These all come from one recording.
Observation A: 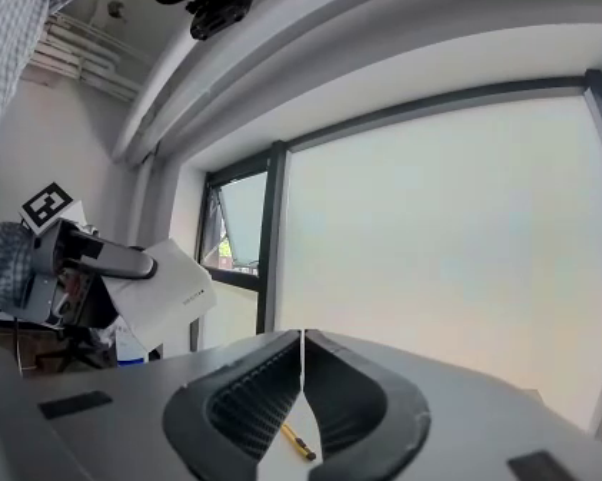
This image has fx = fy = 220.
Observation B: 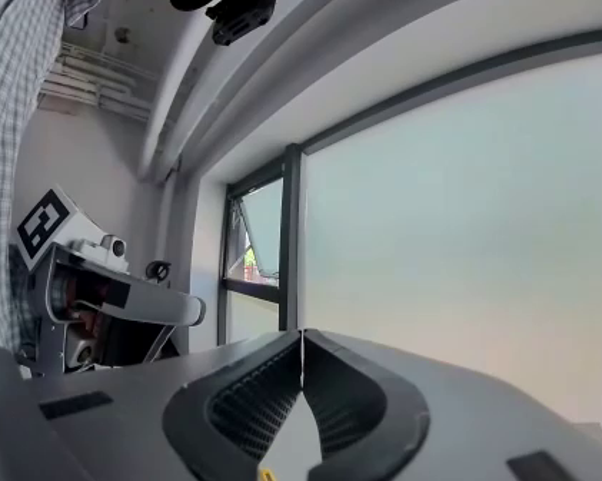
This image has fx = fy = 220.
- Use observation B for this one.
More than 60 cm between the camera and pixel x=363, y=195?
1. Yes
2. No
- 1. Yes
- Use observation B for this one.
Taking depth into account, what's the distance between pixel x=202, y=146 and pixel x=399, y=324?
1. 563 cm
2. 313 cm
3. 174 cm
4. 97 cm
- 3. 174 cm
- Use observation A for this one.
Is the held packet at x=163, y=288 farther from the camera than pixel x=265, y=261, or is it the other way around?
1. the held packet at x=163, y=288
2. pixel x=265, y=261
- 2. pixel x=265, y=261
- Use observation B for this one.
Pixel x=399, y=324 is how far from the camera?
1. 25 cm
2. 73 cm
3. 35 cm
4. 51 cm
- 2. 73 cm
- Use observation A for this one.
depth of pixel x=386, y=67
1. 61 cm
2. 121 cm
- 1. 61 cm
